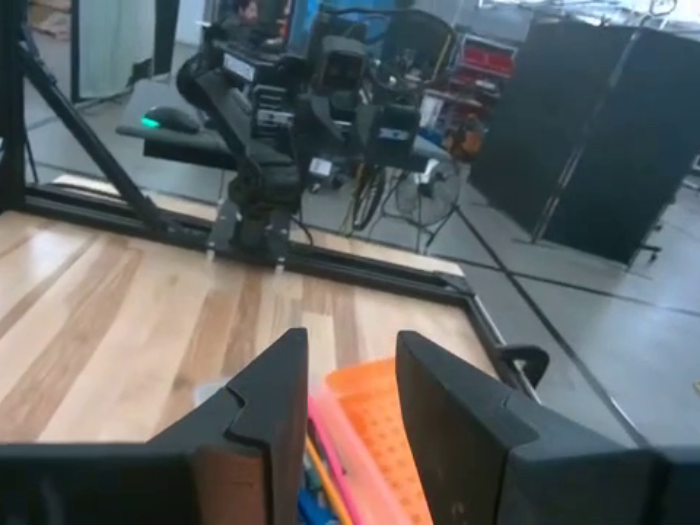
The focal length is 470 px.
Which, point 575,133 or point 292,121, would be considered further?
point 575,133

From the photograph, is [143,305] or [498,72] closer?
[143,305]

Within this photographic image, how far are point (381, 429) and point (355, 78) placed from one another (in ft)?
1.211

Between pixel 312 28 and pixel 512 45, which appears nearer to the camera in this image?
pixel 312 28

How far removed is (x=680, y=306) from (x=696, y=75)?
1.656 m

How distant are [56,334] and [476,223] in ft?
13.218

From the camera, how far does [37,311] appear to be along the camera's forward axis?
0.489 meters

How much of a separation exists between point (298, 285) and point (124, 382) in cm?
31.2

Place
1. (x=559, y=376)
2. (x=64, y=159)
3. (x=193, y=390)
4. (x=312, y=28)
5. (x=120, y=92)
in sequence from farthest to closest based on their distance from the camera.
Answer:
(x=120, y=92) > (x=64, y=159) > (x=559, y=376) > (x=312, y=28) > (x=193, y=390)

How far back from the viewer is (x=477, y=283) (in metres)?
3.107

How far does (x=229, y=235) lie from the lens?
720 millimetres

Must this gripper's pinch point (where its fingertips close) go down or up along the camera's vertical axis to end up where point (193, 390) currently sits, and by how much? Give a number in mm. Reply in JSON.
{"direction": "down", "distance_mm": 109}

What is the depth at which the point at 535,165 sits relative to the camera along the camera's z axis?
13.782 feet

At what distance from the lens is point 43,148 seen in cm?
284.6

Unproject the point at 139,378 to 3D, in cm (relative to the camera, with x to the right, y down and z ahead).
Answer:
(-21.0, 11.6, 45.3)

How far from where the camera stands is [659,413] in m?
2.350

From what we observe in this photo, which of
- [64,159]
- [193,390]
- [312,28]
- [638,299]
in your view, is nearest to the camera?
[193,390]

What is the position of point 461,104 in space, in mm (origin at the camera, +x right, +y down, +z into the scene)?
(1121, -1608, 4936)

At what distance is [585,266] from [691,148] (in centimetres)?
110.7

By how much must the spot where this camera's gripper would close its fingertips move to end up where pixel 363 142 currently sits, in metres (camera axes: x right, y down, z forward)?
(0.012, -0.144, 0.385)

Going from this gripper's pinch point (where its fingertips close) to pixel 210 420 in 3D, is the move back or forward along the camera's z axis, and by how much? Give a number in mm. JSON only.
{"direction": "back", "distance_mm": 47}

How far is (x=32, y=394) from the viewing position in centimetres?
39.7

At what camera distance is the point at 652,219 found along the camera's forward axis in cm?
395.3

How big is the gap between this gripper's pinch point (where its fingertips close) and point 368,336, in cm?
54.0

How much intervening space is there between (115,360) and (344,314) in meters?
0.314

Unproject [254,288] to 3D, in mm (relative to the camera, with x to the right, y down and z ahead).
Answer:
(-137, 37, 668)

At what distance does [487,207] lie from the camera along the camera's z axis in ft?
15.553
